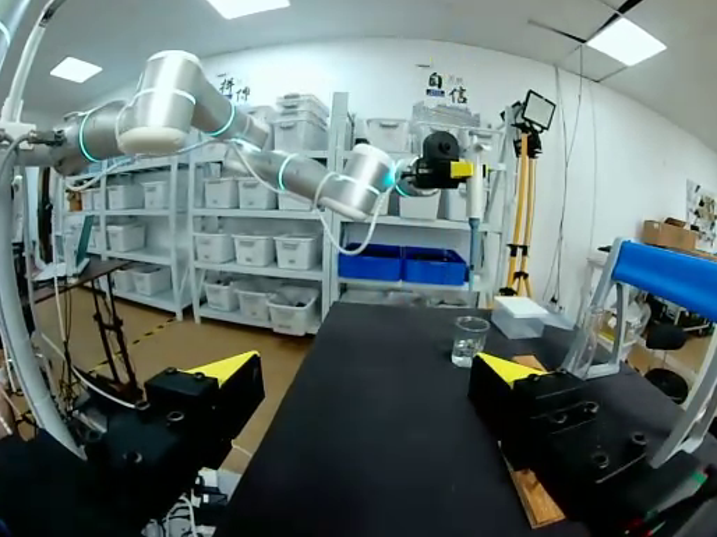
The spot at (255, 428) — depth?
The depth is 1.200m.
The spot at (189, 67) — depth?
The depth is 0.357m.
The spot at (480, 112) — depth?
The depth is 2.134m.
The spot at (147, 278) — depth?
The depth is 2.278m.
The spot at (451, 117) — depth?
The depth is 2.161m.
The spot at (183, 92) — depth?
The depth is 0.365m.
